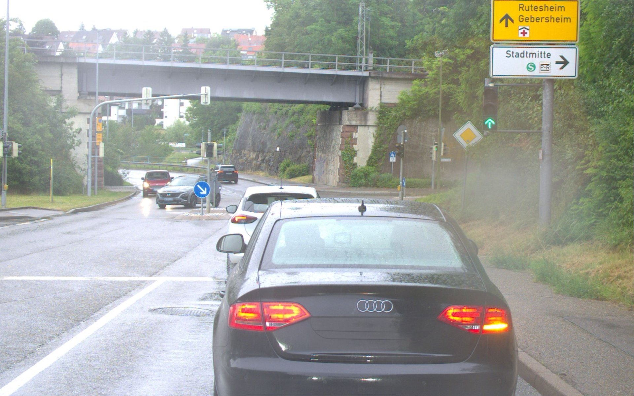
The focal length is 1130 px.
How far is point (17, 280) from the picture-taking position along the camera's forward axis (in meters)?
16.8

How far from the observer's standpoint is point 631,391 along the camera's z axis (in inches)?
308

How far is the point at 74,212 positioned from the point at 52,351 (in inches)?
1456

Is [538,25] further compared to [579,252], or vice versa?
[538,25]

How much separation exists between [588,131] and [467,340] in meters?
18.0

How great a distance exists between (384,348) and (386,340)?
0.27ft

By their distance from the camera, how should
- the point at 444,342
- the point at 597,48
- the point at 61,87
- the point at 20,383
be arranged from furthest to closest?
1. the point at 61,87
2. the point at 597,48
3. the point at 20,383
4. the point at 444,342

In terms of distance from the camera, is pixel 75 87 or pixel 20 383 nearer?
pixel 20 383

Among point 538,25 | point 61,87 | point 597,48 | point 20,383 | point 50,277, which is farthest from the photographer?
point 61,87

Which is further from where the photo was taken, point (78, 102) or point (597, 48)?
point (78, 102)

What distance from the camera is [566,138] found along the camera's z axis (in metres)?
23.4

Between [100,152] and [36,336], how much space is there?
55.2m

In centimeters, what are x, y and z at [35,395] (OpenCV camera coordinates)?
(-199, 142, 804)

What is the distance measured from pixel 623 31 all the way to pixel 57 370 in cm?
1442

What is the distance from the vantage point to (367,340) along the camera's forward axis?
228 inches

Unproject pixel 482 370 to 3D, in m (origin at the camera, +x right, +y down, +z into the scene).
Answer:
(0.86, 0.90, 5.81)

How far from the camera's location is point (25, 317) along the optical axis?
12307mm

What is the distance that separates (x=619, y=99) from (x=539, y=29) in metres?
1.92

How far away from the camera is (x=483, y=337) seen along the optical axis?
19.0ft

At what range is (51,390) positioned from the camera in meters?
8.13

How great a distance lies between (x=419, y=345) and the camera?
19.0ft

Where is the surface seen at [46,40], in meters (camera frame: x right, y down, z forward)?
(-17.75, -10.09, 74.71)

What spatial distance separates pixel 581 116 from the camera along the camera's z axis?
23238 mm
